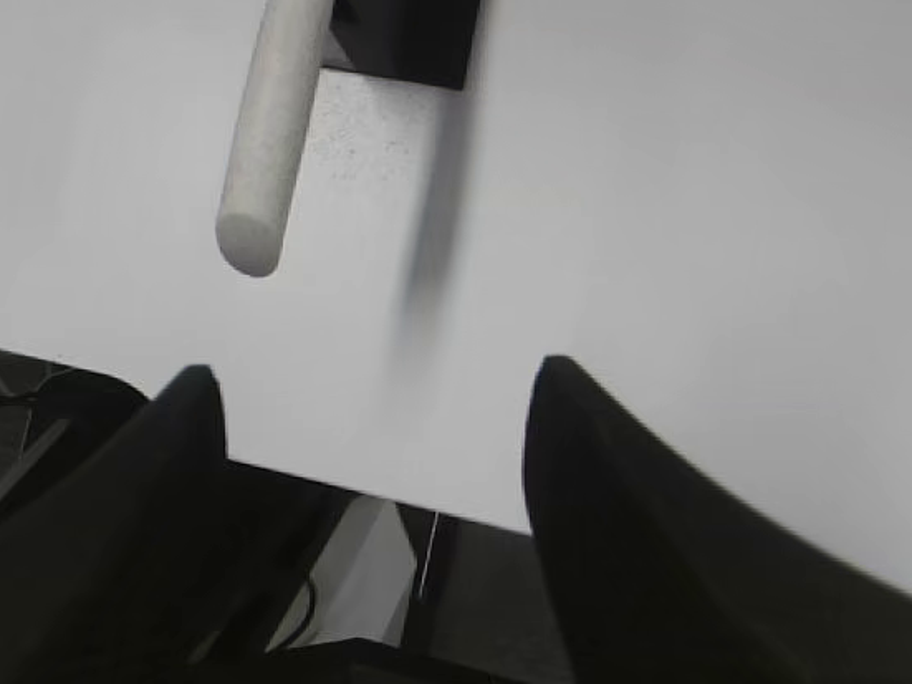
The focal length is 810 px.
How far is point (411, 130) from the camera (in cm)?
36.1
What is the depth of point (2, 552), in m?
0.073
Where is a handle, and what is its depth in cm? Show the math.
Location: (285, 67)
Opposite edges: (248, 71), (314, 85)
Size in pixels = sqrt((314 - 248)^2 + (85 - 71)^2) = 67 px
Actual size ≈ 1.8 cm
Distance = focal length * actual size / size in pixels = 810 * 1.8 / 67 = 21.8 cm
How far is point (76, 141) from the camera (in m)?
0.384
